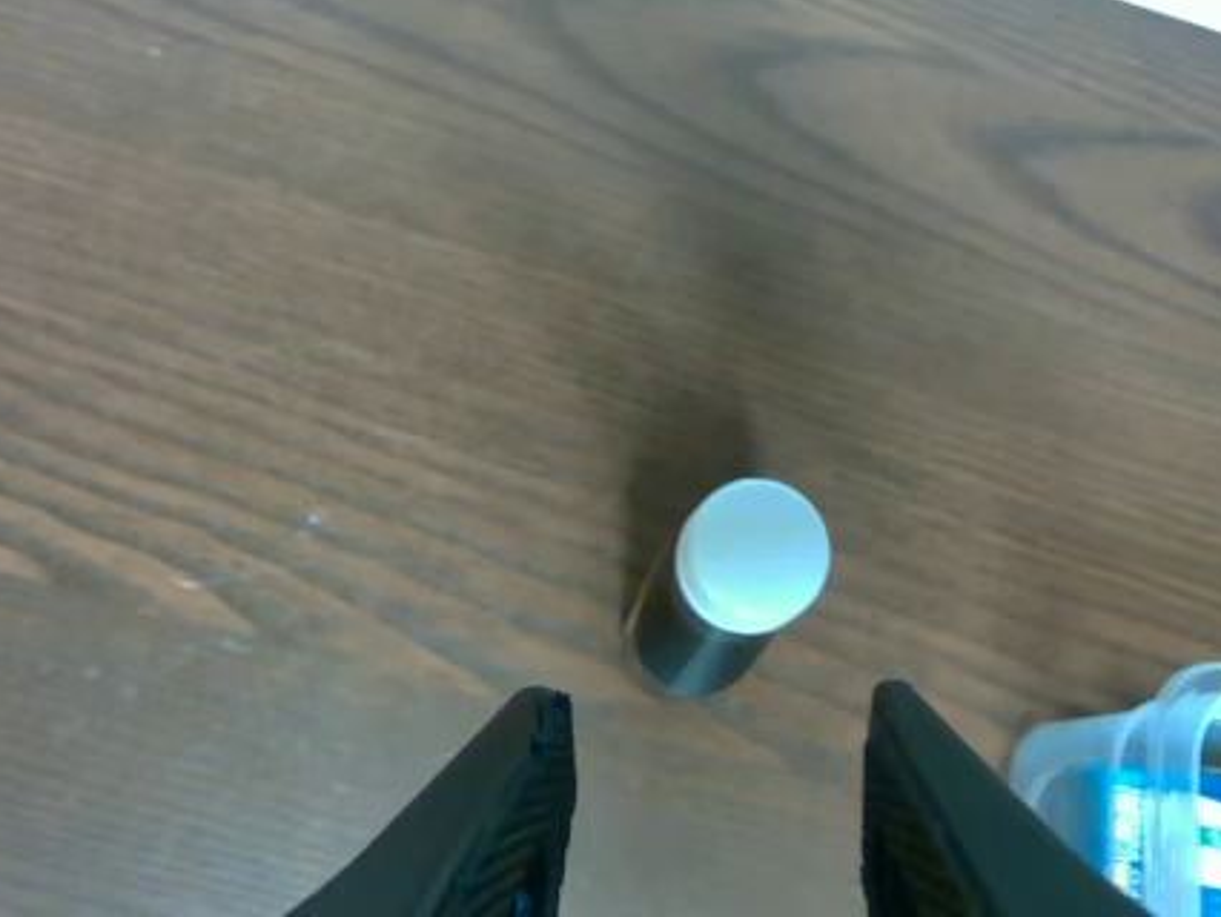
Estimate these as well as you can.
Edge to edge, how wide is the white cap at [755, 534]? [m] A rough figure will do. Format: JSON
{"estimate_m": 0.03}
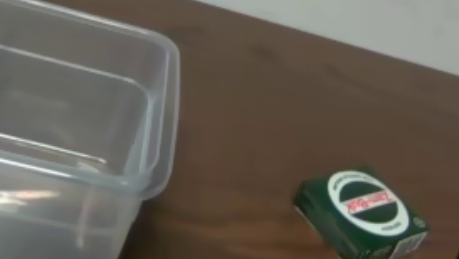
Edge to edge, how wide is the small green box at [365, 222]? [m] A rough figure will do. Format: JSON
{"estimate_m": 0.06}
